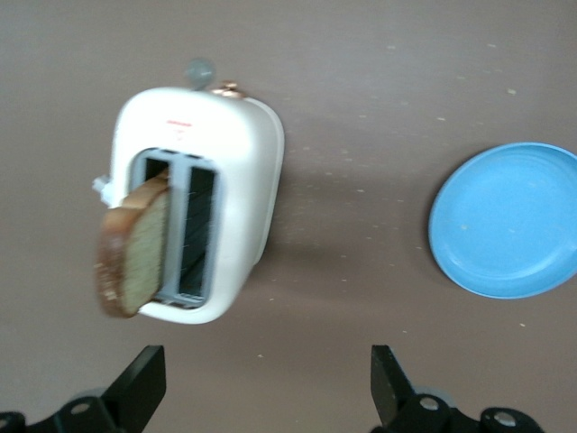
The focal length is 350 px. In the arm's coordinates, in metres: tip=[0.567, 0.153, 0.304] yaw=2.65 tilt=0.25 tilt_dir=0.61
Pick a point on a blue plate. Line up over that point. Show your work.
Blue plate: pixel (503, 220)
Where the gripper would land: (310, 194)
Offset right in the image ≈ 0.243 m
Offset up in the image ≈ -0.031 m
Image right, in the arm's axes = (cos(yaw), sin(yaw)) = (cos(2.65), sin(2.65)) = (-0.882, 0.472)
Image up, in the arm's axes = (-sin(yaw), cos(yaw)) = (-0.472, -0.882)
Move = offset right × image right + offset up × image up = 0.243 × (-0.882, 0.472) + (-0.031) × (-0.472, -0.882) = (-0.200, 0.142) m
New position = tip + move = (0.567, 0.153) + (-0.200, 0.142) = (0.367, 0.295) m
Length of the move = √((-0.200)² + 0.142²) = 0.245 m
Lined up before the move (within 0.02 m)? 0.245 ≥ 0.02, so no
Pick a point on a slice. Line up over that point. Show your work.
Slice: pixel (132, 234)
Where the gripper would land: (310, 194)
Offset right in the image ≈ -0.120 m
Offset up in the image ≈ 0.022 m (measured in the arm's xy plane; from this camera angle, the point appears below the landing spot)
Image right, in the arm's axes = (cos(yaw), sin(yaw)) = (cos(2.65), sin(2.65)) = (-0.882, 0.472)
Image up, in the arm's axes = (-sin(yaw), cos(yaw)) = (-0.472, -0.882)
Move = offset right × image right + offset up × image up = -0.120 × (-0.882, 0.472) + 0.022 × (-0.472, -0.882) = (0.095, -0.076) m
New position = tip + move = (0.567, 0.153) + (0.095, -0.076) = (0.662, 0.077) m
Length of the move = √(0.095² + (-0.076)²) = 0.122 m
Lined up before the move (within 0.02 m)? 0.122 ≥ 0.02, so no
